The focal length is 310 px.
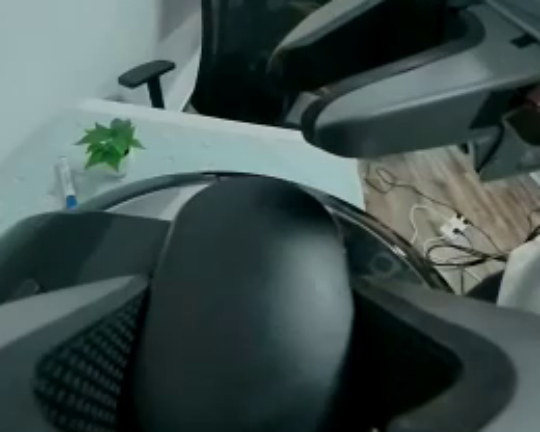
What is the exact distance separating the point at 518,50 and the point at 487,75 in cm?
2.3

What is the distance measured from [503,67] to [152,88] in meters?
1.058

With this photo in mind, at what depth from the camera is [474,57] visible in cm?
9.5

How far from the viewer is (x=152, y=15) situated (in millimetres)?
1061

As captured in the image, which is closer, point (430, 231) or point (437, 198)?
point (430, 231)

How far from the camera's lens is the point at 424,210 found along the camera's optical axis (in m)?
1.687

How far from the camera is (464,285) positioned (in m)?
1.364

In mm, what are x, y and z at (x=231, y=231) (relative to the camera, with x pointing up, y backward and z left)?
(-6, -112, 13)

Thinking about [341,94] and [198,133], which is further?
[198,133]

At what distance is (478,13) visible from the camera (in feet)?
0.344

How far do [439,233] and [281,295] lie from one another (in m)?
1.709

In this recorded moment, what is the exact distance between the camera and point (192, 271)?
106mm

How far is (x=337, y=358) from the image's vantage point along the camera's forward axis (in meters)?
0.101

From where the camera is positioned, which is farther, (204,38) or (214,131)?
(204,38)

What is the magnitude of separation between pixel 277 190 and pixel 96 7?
918mm

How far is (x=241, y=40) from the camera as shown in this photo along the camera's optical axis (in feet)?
3.492

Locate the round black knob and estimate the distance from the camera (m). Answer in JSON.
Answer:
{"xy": [250, 285], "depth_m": 0.105}

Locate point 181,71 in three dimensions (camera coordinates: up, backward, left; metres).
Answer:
(0.850, -1.691, 0.533)
